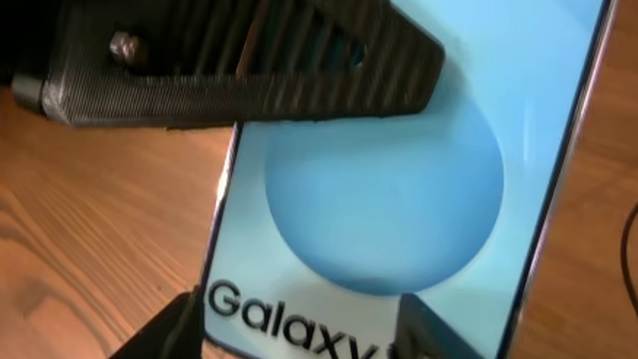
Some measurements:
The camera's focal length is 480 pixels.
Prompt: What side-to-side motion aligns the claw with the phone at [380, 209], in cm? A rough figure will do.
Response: About 2 cm right, I think.

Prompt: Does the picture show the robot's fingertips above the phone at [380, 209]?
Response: No.

